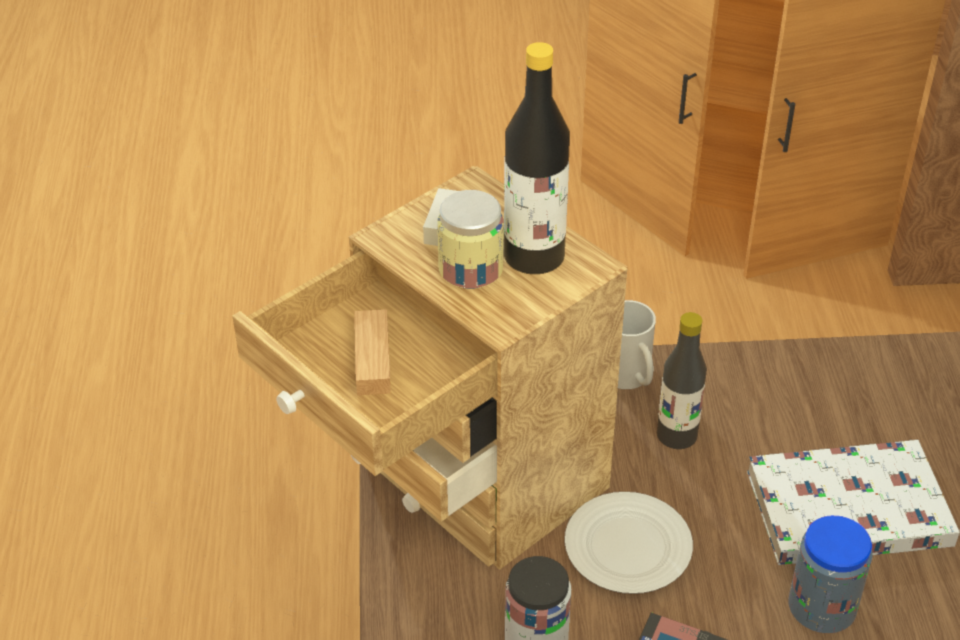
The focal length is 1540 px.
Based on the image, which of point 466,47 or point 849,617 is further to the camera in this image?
point 466,47

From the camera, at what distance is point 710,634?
6.289ft

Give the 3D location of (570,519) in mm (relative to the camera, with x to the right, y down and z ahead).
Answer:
(125, 275, 2122)

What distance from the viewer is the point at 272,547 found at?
297.3 centimetres

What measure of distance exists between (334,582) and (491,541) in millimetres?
942

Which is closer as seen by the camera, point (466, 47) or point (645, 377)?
point (645, 377)

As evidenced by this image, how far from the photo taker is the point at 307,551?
296.6cm

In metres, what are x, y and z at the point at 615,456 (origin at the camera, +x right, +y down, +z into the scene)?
(0.196, 0.197, 2.224)

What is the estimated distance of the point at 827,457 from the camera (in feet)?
7.154

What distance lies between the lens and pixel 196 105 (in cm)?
402.8

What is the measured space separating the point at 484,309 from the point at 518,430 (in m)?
0.172

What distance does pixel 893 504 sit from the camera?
6.949 ft

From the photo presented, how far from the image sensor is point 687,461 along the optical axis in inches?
87.27

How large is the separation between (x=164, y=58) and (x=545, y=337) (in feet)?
8.614

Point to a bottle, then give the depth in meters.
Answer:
[683,387], 2.145 meters

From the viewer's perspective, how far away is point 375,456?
1.740 m

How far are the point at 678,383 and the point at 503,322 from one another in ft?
1.341

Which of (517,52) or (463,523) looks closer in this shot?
(463,523)
